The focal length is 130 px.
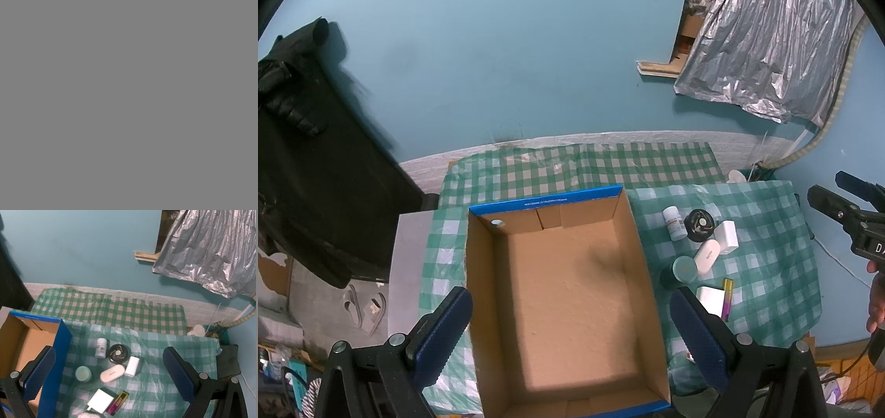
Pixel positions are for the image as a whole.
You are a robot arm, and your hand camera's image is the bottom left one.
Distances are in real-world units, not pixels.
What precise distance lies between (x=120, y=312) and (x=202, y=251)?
0.642 metres

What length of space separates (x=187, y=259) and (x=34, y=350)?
2.632ft

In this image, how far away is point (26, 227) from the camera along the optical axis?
0.479 m

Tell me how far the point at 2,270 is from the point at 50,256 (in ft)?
1.558

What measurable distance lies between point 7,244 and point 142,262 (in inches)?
39.70

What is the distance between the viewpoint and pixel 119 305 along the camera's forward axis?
0.903 m

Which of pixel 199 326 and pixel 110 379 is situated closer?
pixel 110 379

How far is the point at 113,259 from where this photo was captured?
0.707m

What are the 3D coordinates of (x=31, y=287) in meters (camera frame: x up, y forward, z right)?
(0.255, 0.966, -0.904)

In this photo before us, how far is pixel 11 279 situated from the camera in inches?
29.84

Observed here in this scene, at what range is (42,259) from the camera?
0.712 meters

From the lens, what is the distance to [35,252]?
0.653 metres

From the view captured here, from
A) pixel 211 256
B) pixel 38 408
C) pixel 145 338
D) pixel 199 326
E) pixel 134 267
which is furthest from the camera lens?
pixel 199 326

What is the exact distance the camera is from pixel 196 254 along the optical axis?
56.7 centimetres

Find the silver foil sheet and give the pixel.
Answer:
[219,244]

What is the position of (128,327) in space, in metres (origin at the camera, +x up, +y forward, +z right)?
(-0.084, 0.839, 0.003)

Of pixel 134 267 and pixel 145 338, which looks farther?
pixel 134 267

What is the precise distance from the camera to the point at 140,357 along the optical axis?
1.286 feet
